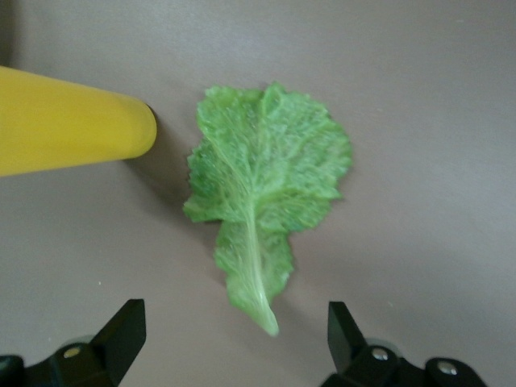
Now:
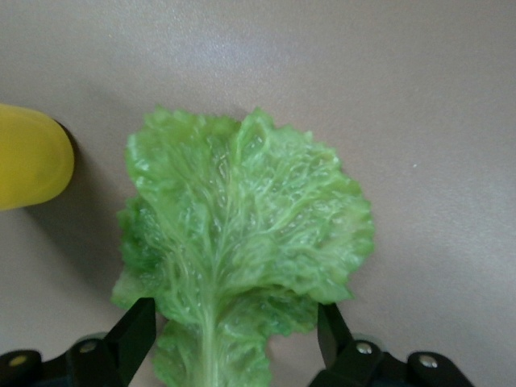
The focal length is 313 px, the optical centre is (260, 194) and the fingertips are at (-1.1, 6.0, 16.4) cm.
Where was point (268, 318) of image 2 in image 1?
[287, 220]
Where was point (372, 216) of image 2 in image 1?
[350, 144]
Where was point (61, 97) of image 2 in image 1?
[145, 86]
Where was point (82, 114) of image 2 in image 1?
[160, 95]
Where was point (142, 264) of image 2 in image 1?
[204, 191]
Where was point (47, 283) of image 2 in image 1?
[142, 210]
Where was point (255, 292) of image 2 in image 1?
[279, 200]
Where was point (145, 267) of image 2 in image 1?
[206, 192]
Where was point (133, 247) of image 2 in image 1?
[198, 179]
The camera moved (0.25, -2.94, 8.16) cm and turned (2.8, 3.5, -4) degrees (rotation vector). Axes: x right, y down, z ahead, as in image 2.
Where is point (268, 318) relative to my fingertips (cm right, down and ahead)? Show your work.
Match in image 1: (287, 220)
Lens distortion: small
Corrected for the turn = (287, 220) rotated by (-2.8, -3.5, 4) degrees = (266, 237)
Shift in y = 237 - 318 = -81 px
Pixels from centre = 237 - 194 = 43 px
Depth = (focal length * move down - pixels from centre * move ahead) / shift = (313 * (-2.94) - 43 * 8.16) / (-81) = (-920.22 - 350.88) / (-81) = -1271.1 / (-81) = 15.7 cm
Right of the camera = (x - centre x) * depth / focal length = (268 - 260) * 15.7 / 313 = 0.4 cm
Down from the camera = (y - centre y) * depth / focal length = (318 - 194) * 15.7 / 313 = 6.2 cm
From the fingertips = (right, down, depth) - fingertips = (0.4, 6.2, 15.7) - (-1.1, 6.0, 16.4) = (1.5, 0.2, -0.7) cm
Between the fingers? yes
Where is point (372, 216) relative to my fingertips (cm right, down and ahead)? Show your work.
Match in image 1: (350, 144)
Lens distortion: small
Corrected for the turn = (350, 144) rotated by (-2.8, -3.5, 4) degrees = (332, 166)
Shift in y = 166 - 216 = -50 px
Pixels from centre = 166 - 194 = -28 px
Depth = (focal length * move down - pixels from centre * move ahead) / shift = (313 * (-2.94) - (-28) * 8.16) / (-50) = (-920.22 - (-228.48)) / (-50) = -691.74 / (-50) = 13.8 cm
Right of the camera = (x - centre x) * depth / focal length = (372 - 260) * 13.8 / 313 = 4.9 cm
Down from the camera = (y - centre y) * depth / focal length = (216 - 194) * 13.8 / 313 = 1.0 cm
From the fingertips = (right, down, depth) - fingertips = (4.9, 1.0, 13.8) - (-1.1, 6.0, 16.4) = (6.0, -5.0, -2.6) cm
Between the fingers? no
